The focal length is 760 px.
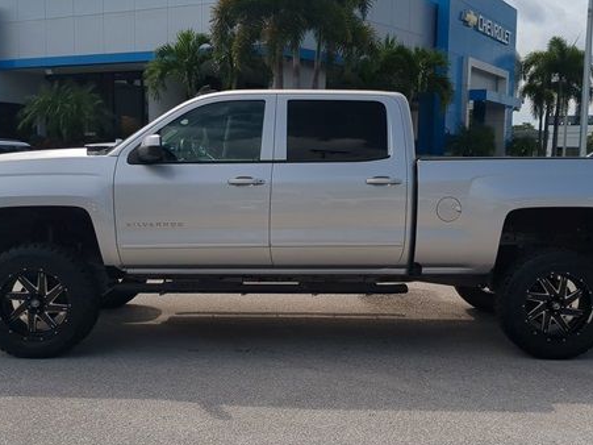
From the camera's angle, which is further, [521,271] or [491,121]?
[491,121]

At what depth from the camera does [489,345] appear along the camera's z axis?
6.66m

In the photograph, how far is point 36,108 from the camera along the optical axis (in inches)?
1139

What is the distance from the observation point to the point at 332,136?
6279 mm

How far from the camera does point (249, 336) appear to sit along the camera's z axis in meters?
6.93

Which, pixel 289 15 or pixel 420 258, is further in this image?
pixel 289 15

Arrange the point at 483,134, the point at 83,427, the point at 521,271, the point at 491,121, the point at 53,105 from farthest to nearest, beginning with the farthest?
the point at 491,121 → the point at 483,134 → the point at 53,105 → the point at 521,271 → the point at 83,427

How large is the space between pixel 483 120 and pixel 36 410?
40855mm

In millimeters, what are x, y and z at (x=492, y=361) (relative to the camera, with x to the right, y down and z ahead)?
(1614, 1142, 6147)

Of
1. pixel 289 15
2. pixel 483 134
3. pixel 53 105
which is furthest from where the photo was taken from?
pixel 483 134

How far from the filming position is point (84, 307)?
6089 millimetres

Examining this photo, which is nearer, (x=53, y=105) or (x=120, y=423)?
(x=120, y=423)

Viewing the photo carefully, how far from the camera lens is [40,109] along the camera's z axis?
94.9 ft

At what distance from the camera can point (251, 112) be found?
20.8ft

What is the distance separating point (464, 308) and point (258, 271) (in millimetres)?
2993

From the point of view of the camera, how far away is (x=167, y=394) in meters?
5.32

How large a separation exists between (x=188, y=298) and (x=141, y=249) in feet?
8.50

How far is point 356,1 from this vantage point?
22.1m

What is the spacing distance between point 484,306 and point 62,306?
14.2ft

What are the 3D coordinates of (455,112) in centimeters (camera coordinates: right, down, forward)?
(778, -536, 3700)

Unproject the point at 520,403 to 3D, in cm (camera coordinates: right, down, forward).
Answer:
(153, 124, 509)

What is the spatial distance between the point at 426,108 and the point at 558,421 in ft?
101

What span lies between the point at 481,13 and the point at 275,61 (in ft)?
68.5
